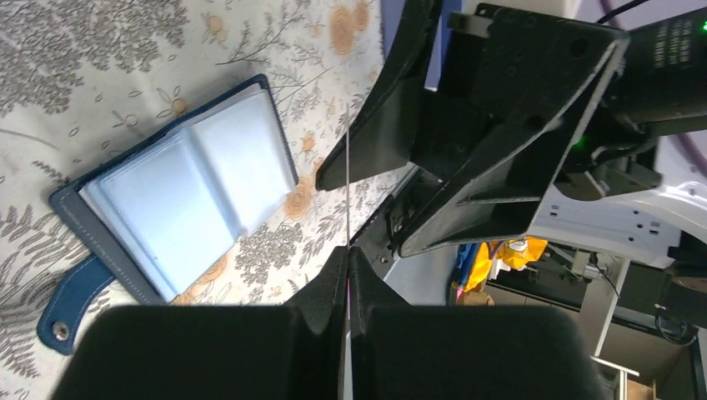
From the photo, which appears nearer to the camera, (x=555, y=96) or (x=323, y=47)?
(x=555, y=96)

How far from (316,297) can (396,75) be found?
0.147m

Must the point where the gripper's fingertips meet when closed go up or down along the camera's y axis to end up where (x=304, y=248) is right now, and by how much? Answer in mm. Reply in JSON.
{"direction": "down", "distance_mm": 28}

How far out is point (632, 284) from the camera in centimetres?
97.1

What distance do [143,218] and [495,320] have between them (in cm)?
22.4

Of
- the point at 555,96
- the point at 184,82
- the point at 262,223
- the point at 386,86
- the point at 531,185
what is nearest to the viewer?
the point at 555,96

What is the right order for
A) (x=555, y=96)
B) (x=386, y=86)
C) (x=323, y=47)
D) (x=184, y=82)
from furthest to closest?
(x=323, y=47) > (x=184, y=82) > (x=386, y=86) > (x=555, y=96)

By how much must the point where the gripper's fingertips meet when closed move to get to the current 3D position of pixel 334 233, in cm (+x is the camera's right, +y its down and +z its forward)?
(-2.2, 1.6, 27.3)

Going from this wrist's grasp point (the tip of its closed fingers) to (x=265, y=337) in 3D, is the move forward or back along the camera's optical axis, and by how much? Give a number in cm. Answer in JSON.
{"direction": "back", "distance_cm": 11.7}

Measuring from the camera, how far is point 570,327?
3.3cm

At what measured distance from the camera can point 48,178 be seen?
17.5 cm

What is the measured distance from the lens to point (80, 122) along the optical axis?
18.2cm

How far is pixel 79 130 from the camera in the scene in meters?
0.183

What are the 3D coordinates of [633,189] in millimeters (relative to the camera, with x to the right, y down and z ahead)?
(216, -11, 276)

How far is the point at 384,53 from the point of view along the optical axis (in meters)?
0.436

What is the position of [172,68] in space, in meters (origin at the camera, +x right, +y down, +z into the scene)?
(-0.112, -0.083, 0.217)

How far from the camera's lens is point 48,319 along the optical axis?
0.168 m

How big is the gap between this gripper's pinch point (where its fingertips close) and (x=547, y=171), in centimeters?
10.2

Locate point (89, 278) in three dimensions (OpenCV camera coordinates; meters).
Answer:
(-0.148, 0.042, 0.198)

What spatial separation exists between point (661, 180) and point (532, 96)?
206mm

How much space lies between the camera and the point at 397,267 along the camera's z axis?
61.6 centimetres

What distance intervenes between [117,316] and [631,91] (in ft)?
0.831

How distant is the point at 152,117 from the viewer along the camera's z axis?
213 mm

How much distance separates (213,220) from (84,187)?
0.273ft

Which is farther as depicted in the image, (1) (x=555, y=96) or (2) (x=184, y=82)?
(2) (x=184, y=82)

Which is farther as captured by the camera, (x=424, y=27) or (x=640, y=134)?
(x=640, y=134)
